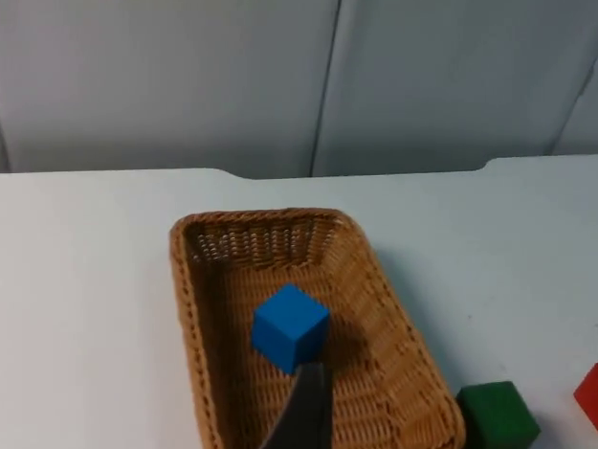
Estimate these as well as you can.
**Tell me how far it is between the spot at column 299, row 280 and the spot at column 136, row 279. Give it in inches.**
It comes to 6.8 inches.

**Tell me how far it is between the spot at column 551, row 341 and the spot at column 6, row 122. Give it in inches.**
It comes to 27.0 inches.

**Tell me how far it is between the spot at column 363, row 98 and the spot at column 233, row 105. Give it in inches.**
It comes to 7.1 inches.

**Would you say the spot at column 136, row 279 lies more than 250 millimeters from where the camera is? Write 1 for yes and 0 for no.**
1

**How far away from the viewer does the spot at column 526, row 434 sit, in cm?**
The depth is 47.2 centimeters.

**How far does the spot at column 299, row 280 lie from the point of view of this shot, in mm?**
Close to 631 millimeters.

